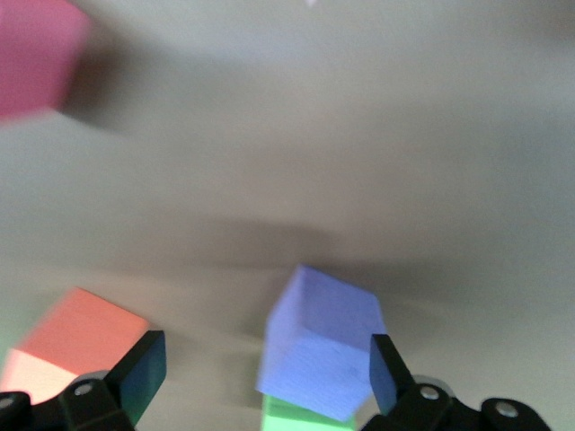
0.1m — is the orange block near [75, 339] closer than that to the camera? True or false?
false
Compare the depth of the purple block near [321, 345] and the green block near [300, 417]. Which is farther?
the green block
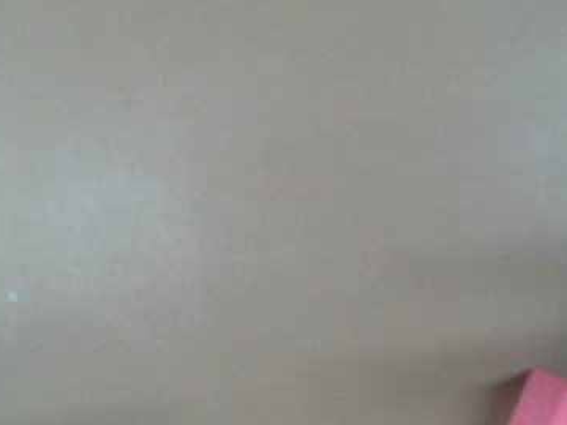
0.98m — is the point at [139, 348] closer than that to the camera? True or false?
true
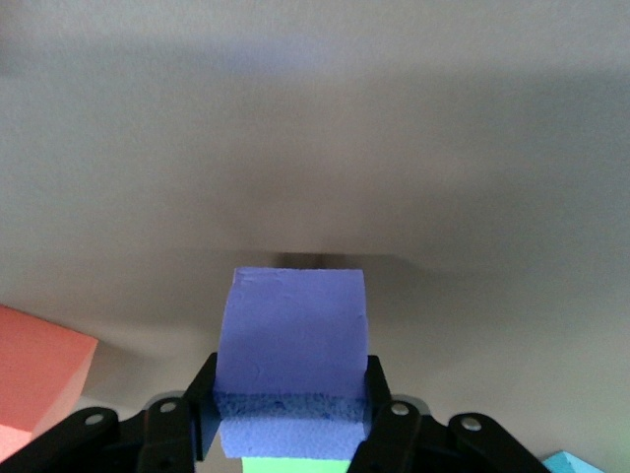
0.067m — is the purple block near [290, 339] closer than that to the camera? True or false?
false
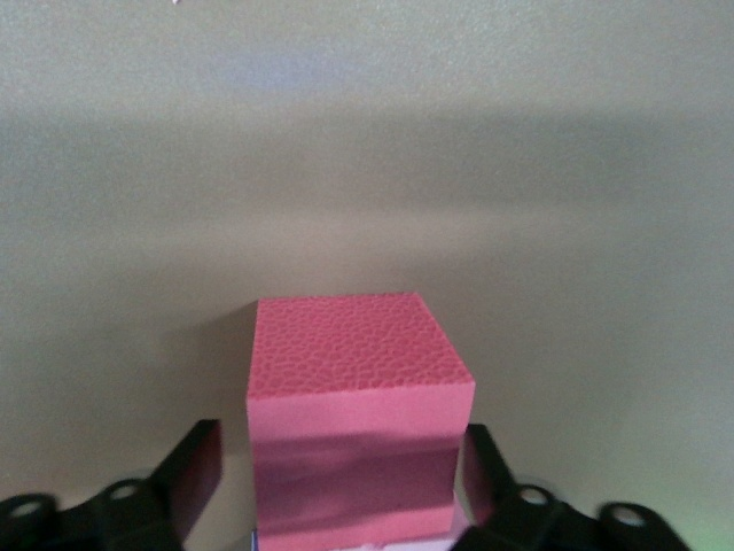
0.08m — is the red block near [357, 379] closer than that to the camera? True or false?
false
